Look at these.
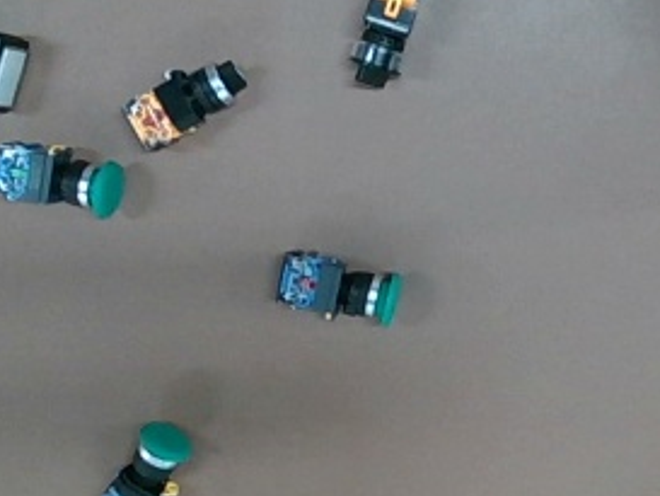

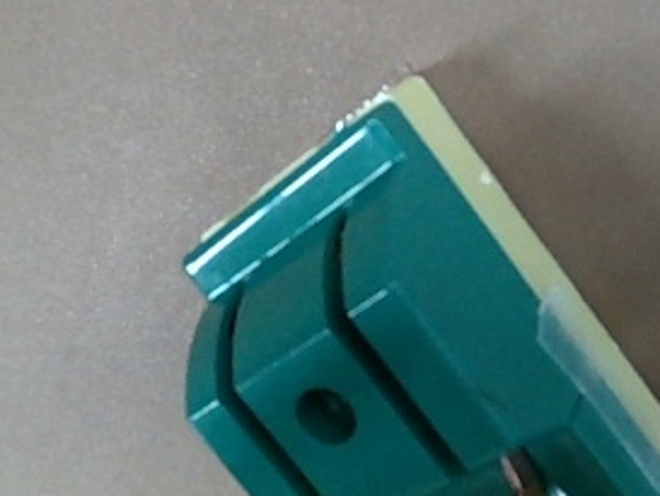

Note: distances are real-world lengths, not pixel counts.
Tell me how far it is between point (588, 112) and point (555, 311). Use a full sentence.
The real-world distance between point (588, 112) and point (555, 311) is approximately 3.2 centimeters.
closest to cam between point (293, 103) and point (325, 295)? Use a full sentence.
Between point (293, 103) and point (325, 295), the lens is nearest to point (325, 295).
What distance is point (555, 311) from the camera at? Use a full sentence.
Measured from the camera, point (555, 311) is 13.6 centimeters away.
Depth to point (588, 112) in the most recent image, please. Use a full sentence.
Point (588, 112) in the most recent image lies at roughly 14.3 centimeters from the camera.
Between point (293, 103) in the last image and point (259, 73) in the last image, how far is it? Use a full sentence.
The real-world distance between point (259, 73) in the last image and point (293, 103) in the last image is approximately 0.8 centimeters.
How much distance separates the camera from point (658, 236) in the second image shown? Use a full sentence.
Relative to the camera, point (658, 236) in the second image shown sits at a depth of 14.5 centimeters.
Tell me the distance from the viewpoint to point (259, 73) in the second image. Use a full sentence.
Seen from the camera, point (259, 73) in the second image lies at a depth of 16.1 centimeters.
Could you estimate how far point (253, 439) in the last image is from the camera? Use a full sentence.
Point (253, 439) in the last image lies at roughly 12.8 centimeters from the camera.
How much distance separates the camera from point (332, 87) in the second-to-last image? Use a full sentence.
Relative to the camera, point (332, 87) in the second-to-last image sits at a depth of 62.4 centimeters.
